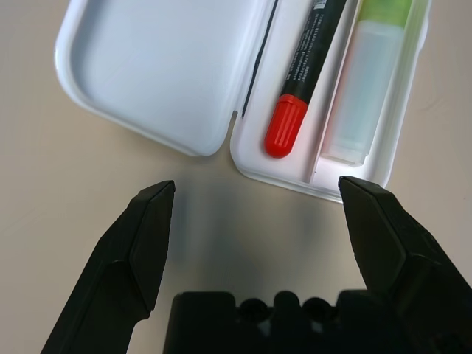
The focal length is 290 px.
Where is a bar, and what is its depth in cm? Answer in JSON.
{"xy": [362, 117], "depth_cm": 16.2}
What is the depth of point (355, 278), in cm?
15.5
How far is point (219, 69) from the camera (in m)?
0.157
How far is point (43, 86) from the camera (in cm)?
19.1
